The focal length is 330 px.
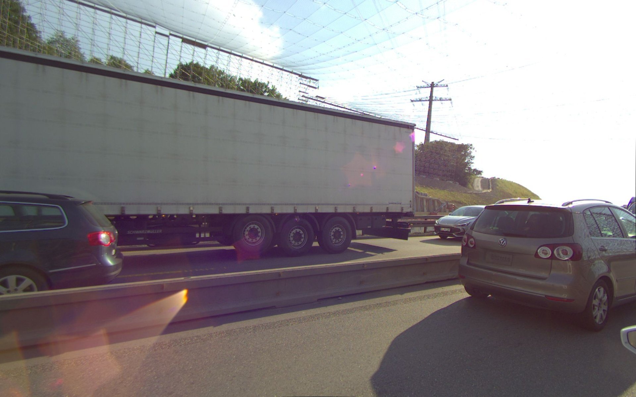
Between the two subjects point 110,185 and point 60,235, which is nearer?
point 60,235

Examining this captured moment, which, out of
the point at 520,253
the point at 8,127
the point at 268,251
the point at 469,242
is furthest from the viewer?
the point at 268,251

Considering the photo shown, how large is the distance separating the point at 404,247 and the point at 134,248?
803cm

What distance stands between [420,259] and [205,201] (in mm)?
4855

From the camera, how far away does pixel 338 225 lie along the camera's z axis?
9.72 metres

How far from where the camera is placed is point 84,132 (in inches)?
250

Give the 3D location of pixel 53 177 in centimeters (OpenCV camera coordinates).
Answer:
(-501, -42, 613)

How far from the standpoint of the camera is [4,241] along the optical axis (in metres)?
3.74

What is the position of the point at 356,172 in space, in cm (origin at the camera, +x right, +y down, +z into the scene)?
(109, -81, 986)

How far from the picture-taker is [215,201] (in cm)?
765

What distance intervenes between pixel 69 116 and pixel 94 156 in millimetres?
792

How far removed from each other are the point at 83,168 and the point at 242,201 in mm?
3226

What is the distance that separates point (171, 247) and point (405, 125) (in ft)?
27.0

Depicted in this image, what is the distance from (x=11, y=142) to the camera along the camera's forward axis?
19.1 feet

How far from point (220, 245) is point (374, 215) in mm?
4840

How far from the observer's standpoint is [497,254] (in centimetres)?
371

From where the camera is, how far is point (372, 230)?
41.0 feet

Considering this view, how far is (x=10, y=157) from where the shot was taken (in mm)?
5794

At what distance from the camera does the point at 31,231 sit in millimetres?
3919

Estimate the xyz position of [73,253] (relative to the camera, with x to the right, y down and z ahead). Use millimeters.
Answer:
(-3103, 631, 4091)

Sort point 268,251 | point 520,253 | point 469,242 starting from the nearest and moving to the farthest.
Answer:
point 520,253 → point 469,242 → point 268,251

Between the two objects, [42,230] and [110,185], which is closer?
[42,230]

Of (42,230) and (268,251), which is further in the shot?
(268,251)
